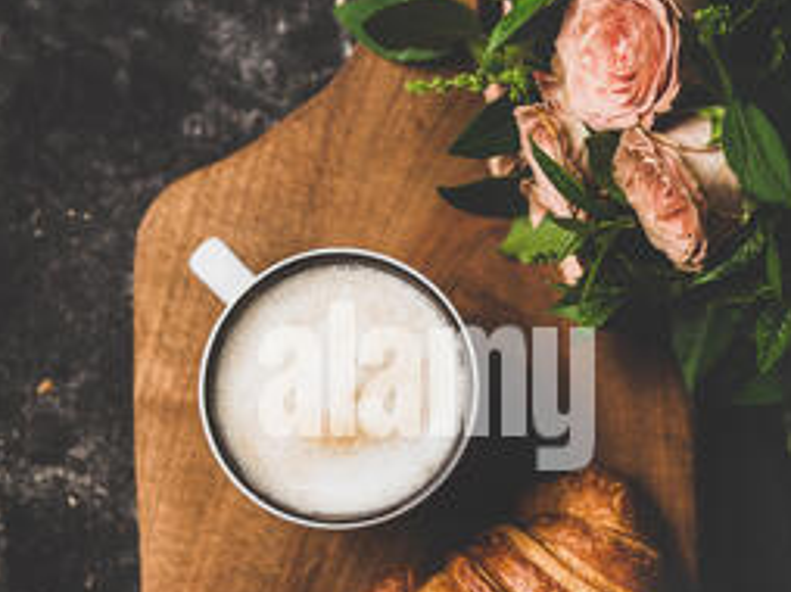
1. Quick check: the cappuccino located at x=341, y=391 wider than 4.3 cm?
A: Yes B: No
A: Yes
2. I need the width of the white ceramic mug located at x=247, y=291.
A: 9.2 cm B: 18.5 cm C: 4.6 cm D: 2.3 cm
A: 9.2 cm
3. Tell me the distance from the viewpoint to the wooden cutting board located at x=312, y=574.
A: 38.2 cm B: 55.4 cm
B: 55.4 cm
